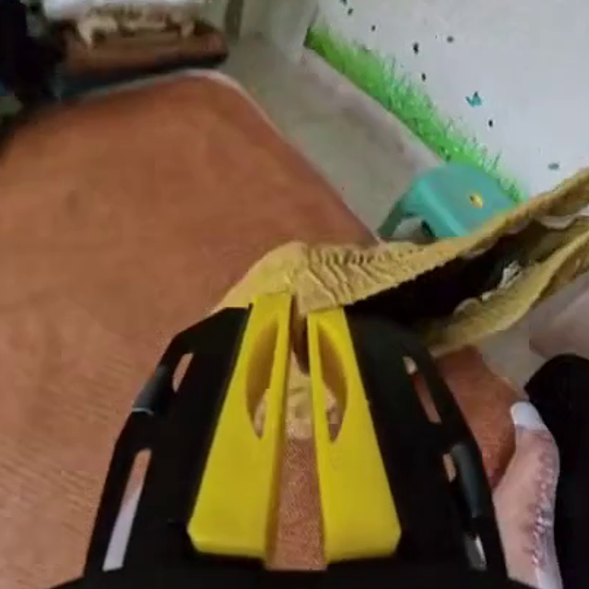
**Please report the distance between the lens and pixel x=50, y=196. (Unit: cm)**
The camera is 86.9cm from pixel x=50, y=196.

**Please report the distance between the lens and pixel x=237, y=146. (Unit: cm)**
The camera is 107.3cm from pixel x=237, y=146.

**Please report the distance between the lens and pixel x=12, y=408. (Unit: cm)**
The camera is 60.8cm from pixel x=12, y=408.

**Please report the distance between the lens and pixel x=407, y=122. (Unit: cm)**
The camera is 232.3cm from pixel x=407, y=122.

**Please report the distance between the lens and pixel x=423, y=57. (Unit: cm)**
The camera is 203.0cm from pixel x=423, y=57.

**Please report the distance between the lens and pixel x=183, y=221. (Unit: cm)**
The camera is 90.0cm from pixel x=183, y=221.

